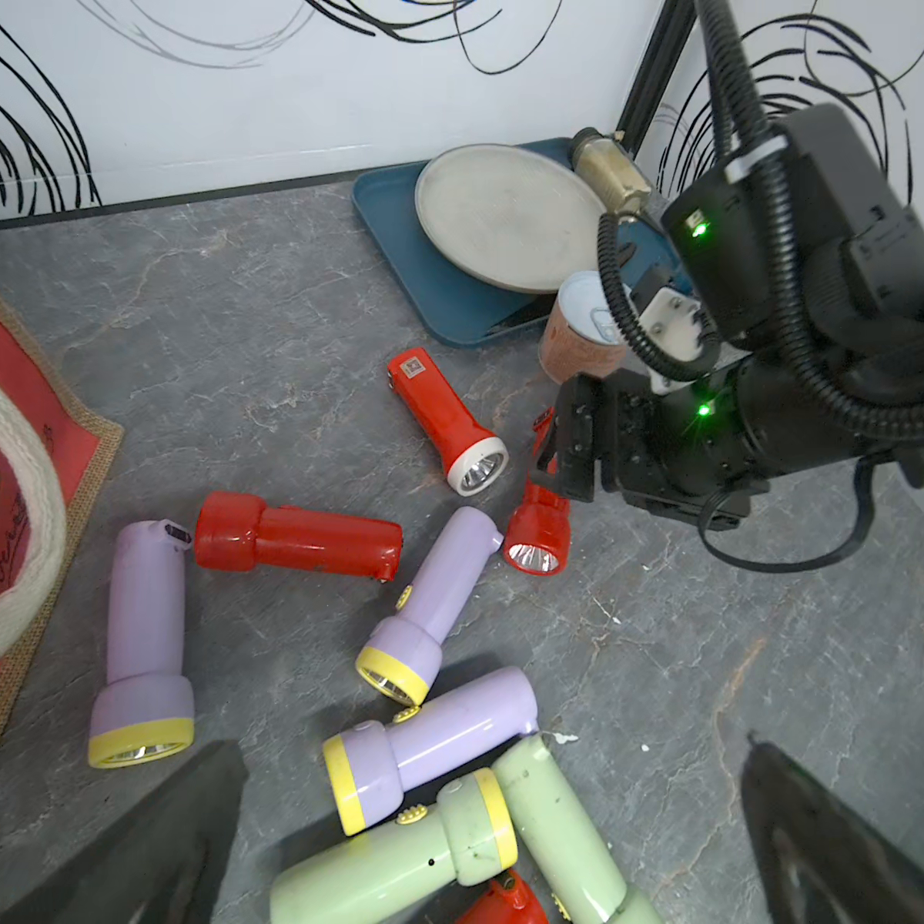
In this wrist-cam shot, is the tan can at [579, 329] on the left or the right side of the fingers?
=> right
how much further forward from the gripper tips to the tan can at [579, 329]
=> about 354 mm
